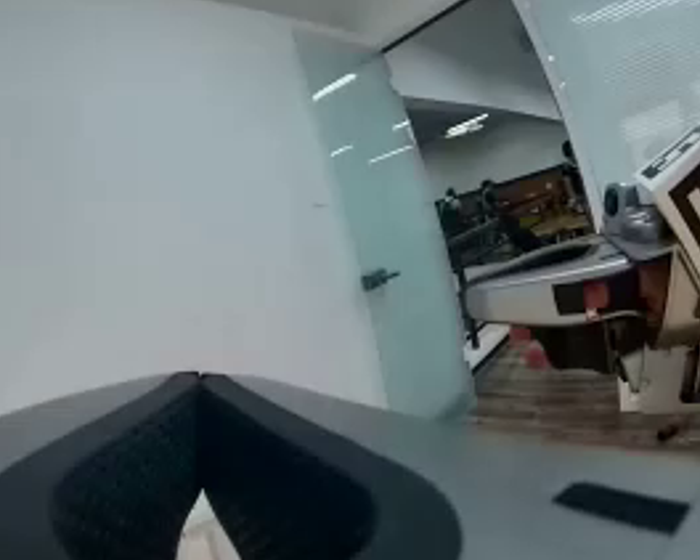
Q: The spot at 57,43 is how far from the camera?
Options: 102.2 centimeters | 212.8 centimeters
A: 102.2 centimeters
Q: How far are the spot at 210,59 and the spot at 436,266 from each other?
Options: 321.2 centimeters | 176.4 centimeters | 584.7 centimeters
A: 176.4 centimeters
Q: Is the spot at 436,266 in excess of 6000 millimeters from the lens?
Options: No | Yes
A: No
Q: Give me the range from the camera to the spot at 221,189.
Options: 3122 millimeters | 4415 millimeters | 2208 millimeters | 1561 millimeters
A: 1561 millimeters
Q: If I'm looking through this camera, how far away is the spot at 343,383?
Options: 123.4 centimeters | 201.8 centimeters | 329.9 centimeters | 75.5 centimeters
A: 201.8 centimeters
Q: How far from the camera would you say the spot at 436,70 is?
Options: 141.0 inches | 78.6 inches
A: 141.0 inches
